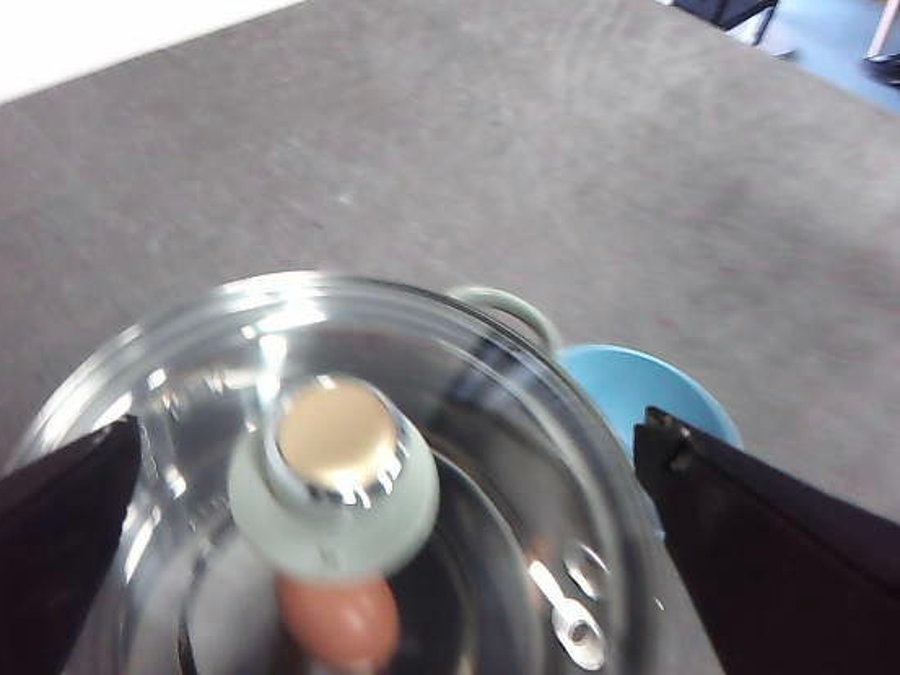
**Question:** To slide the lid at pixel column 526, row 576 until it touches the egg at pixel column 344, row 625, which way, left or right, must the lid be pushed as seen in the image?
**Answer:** left

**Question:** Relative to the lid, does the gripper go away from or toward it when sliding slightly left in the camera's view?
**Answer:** away from

